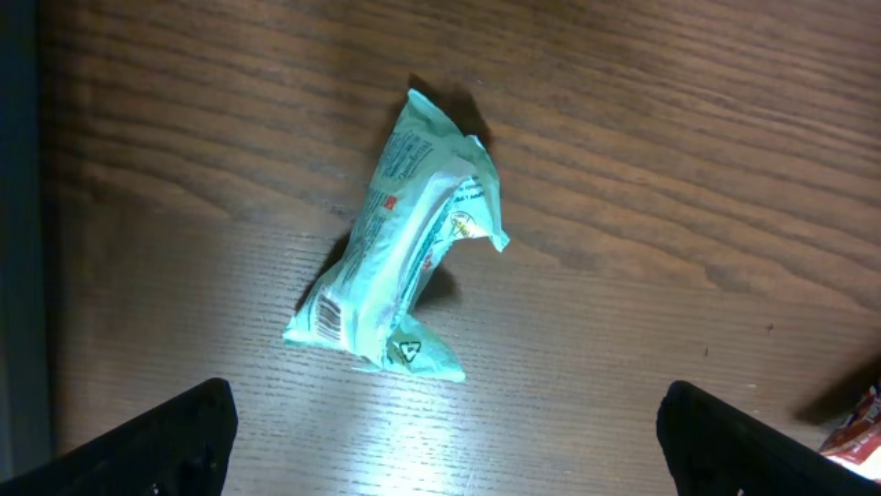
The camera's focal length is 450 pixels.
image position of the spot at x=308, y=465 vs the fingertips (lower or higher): lower
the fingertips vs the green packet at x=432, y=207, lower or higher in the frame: lower
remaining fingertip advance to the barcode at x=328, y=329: 3 in
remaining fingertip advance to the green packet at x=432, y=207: 3 in
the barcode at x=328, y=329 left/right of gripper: left
